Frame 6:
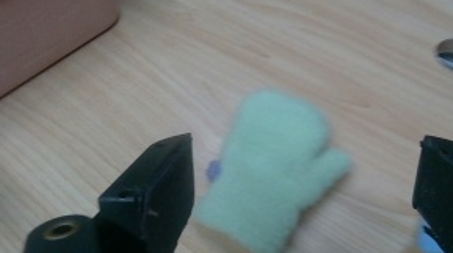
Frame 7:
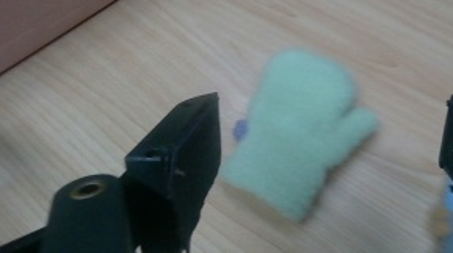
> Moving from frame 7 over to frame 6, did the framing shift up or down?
up
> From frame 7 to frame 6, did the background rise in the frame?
no
